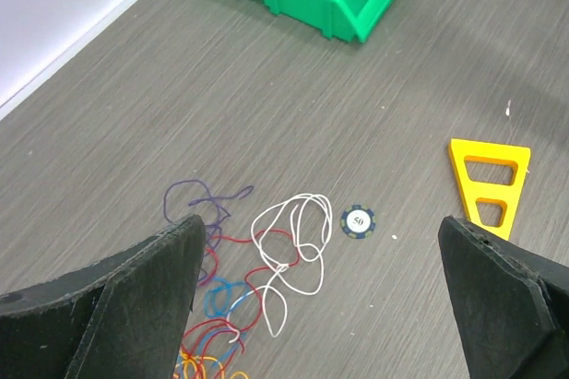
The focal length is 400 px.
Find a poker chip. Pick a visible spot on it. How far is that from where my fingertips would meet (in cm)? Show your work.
Where the fingertips would meet: pixel (327, 223), depth ≈ 14.9 cm
Poker chip: pixel (359, 219), depth ≈ 46.2 cm
Forward = object depth - fingertip depth = 46.2 - 14.9 = 31.3 cm
Right of the fingertips ≈ 3.0 cm
Down from the fingertips ≈ 3.3 cm
Straight-line distance = √(forward² + right² + down²) = √(31.3² + 3.0² + 3.3²) = 31.6 cm
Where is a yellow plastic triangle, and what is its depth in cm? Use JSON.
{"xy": [467, 150], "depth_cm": 48.2}
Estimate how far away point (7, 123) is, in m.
0.520
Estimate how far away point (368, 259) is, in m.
0.446
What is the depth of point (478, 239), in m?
0.115
